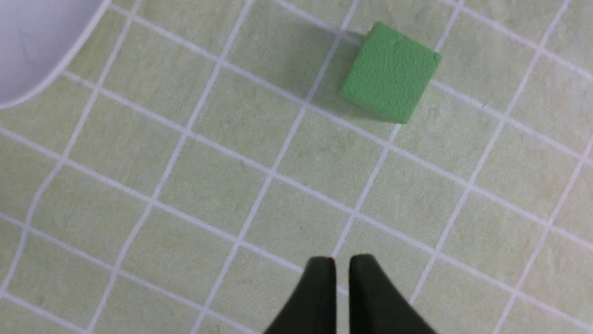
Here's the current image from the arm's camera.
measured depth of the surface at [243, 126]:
260 millimetres
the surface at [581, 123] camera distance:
258 millimetres
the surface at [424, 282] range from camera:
264 millimetres
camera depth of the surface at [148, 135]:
261 millimetres
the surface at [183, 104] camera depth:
260 millimetres
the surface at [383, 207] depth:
262 millimetres
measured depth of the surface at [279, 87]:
259 millimetres
